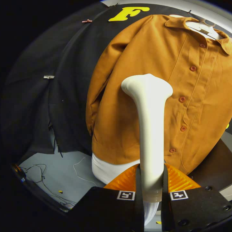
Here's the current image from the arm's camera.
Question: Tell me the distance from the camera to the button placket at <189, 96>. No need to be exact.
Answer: 20 centimetres

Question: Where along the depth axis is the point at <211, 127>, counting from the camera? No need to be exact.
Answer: 19 centimetres

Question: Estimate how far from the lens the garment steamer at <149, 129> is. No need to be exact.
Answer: 12 centimetres

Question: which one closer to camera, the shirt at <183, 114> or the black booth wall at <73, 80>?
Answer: The shirt

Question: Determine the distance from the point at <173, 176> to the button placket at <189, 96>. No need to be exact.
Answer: 21 centimetres

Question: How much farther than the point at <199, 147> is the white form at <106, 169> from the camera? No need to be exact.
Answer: 14 centimetres

